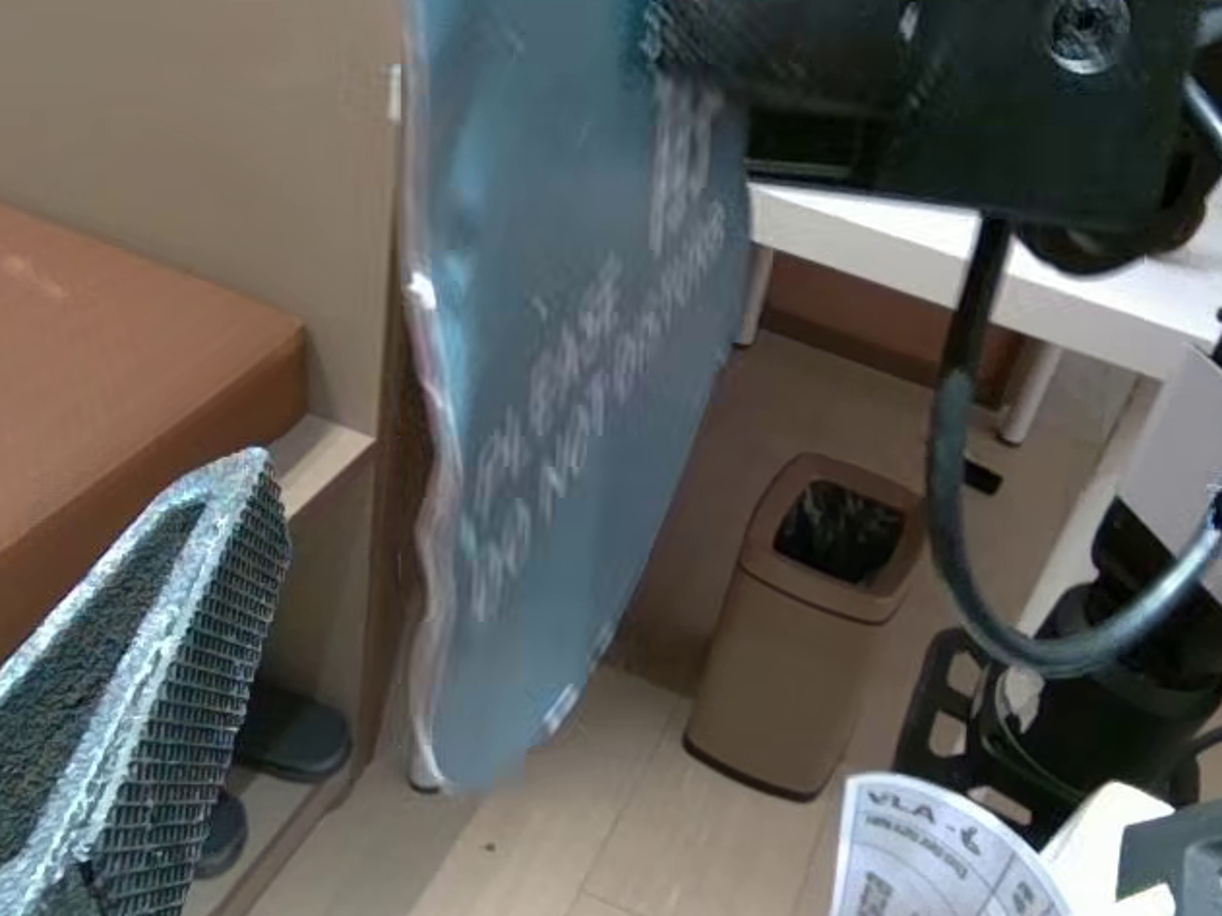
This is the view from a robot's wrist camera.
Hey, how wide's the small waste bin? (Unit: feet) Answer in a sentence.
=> Side to side, the width of the small waste bin is about 0.5 ft.
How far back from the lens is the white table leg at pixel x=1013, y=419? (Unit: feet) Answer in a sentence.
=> The image puts the white table leg at pixel x=1013, y=419 at a depth of 6.3 ft.
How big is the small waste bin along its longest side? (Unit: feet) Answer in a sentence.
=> The estimate for the length of the small waste bin is 1.1 ft.
